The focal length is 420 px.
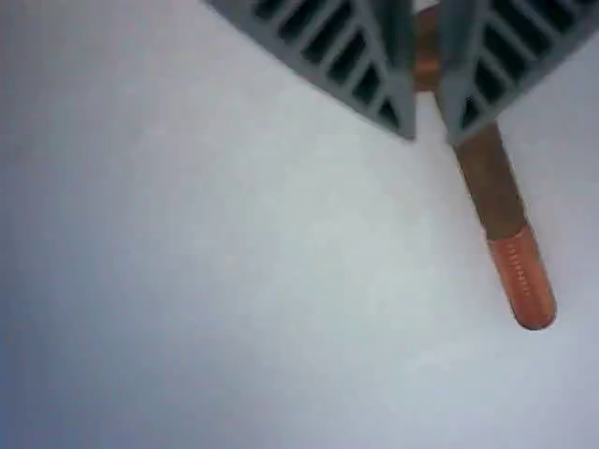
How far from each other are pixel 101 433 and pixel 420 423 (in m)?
0.117

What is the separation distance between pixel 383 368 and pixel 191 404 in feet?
0.243

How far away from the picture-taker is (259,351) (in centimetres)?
16.9

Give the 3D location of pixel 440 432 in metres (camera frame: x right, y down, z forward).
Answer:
(0.054, 0.076, 0.153)

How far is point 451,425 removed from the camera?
0.154 m

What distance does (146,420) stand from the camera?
6.27 inches

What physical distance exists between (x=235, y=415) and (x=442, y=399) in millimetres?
77

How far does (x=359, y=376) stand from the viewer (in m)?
0.163

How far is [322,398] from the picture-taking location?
160 mm

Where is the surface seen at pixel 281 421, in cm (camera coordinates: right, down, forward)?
(-0.3, 7.4, 15.7)

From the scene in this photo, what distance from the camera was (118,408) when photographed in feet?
0.530

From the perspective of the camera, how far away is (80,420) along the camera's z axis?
0.525 feet

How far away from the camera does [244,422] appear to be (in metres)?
0.157

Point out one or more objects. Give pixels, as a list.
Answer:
- bolt (496, 200)

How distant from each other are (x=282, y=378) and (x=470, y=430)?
7.0 cm
